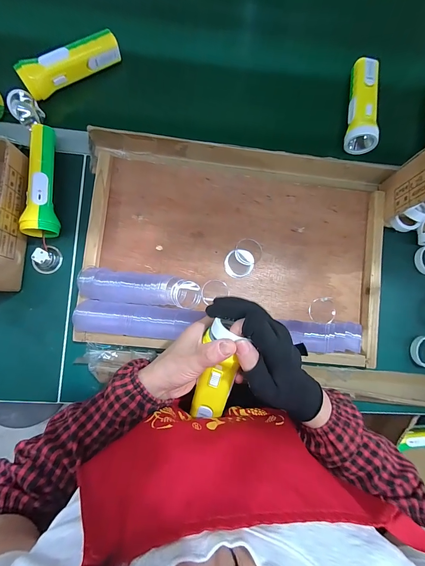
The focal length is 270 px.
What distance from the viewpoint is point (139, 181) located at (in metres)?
0.44

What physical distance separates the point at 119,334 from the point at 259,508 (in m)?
0.28

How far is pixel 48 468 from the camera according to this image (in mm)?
284

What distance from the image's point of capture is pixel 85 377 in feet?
1.35

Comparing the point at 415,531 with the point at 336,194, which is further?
the point at 336,194

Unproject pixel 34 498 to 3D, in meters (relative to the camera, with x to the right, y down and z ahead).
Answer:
(-0.179, 0.217, 0.268)

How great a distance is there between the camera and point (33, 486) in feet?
0.89

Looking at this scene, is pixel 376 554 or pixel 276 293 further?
pixel 276 293

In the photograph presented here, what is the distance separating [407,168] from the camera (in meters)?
0.42

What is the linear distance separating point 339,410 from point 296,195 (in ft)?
1.11

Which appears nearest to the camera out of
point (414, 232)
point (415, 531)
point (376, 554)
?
point (376, 554)

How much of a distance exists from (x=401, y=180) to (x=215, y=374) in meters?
0.42

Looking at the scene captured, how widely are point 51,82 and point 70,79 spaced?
0.100ft

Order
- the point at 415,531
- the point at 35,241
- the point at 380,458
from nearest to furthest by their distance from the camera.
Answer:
the point at 415,531 < the point at 380,458 < the point at 35,241

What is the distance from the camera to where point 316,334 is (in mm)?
404

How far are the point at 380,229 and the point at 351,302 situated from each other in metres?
0.13

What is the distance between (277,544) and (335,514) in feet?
0.20

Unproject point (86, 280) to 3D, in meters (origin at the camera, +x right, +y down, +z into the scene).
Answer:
(-0.182, -0.003, 0.386)

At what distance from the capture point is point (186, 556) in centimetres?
15.7

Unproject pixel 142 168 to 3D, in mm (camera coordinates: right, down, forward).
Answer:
(-115, -189, 442)

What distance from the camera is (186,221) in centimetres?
44.4

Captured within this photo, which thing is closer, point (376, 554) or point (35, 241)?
point (376, 554)

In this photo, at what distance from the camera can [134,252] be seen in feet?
1.42
